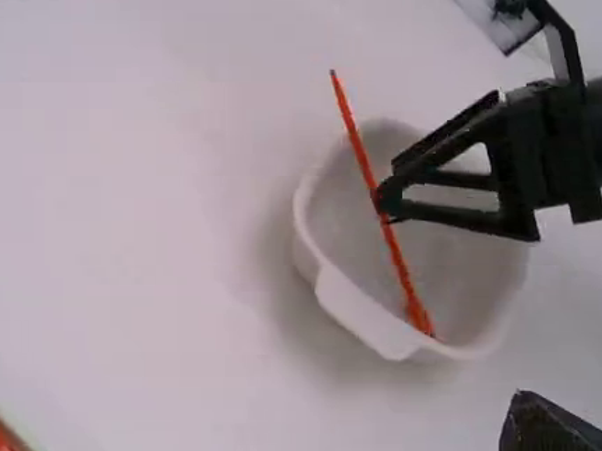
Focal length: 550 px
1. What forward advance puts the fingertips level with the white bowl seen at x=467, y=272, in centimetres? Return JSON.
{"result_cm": 26.1}
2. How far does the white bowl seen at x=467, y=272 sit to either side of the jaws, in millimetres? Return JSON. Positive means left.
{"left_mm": -163}
